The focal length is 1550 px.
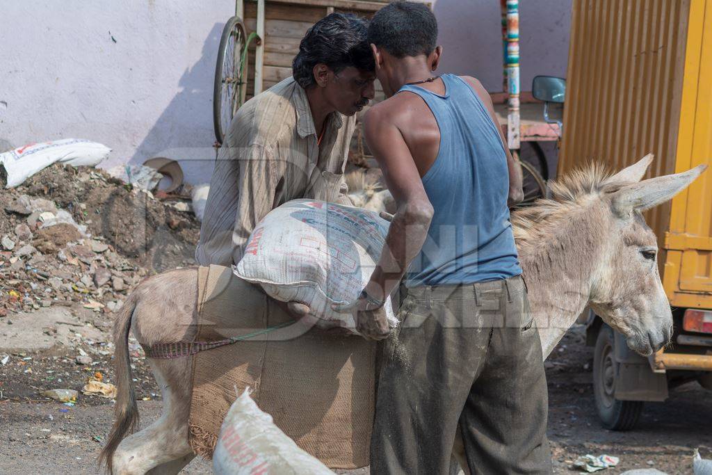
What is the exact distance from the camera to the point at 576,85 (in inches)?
491

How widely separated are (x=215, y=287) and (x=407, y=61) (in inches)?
49.2

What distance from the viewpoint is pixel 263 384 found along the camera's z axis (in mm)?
5484

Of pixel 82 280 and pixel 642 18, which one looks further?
pixel 82 280

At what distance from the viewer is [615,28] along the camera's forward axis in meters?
11.1

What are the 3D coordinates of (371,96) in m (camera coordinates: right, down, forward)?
(0.06, -0.53, 5.82)

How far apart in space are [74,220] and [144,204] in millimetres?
907

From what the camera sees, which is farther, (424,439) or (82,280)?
(82,280)

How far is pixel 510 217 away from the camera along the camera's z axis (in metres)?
5.82

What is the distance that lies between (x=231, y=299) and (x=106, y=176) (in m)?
10.7

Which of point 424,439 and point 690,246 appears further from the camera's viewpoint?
point 690,246

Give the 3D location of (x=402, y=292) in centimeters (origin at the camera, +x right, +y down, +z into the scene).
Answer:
(16, 19, 535)

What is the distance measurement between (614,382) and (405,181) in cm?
604

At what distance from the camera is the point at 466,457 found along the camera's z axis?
5289mm

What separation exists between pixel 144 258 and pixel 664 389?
648 cm

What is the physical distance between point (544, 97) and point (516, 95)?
310mm

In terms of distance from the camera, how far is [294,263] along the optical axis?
5.14 meters

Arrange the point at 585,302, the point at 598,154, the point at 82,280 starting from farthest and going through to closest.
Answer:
the point at 82,280
the point at 598,154
the point at 585,302

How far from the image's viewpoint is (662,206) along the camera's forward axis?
9.07 m

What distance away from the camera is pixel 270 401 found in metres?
5.48

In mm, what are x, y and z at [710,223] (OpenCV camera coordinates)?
(2059, -81, 8984)

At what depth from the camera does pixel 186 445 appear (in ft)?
18.9

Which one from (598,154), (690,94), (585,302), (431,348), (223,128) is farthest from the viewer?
(223,128)
